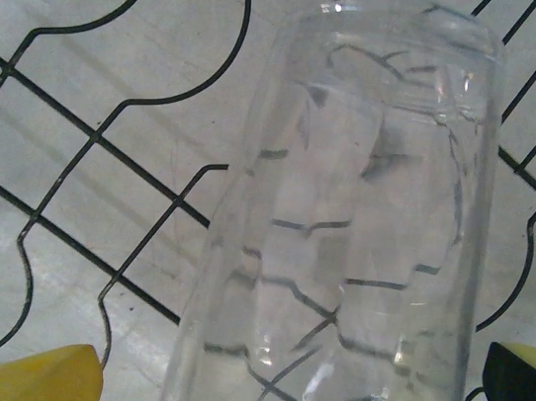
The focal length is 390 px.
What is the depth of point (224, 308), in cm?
16.4
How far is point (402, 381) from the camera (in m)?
0.164
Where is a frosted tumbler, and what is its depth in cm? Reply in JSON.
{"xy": [323, 343], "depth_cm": 16.2}
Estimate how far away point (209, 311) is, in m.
0.165
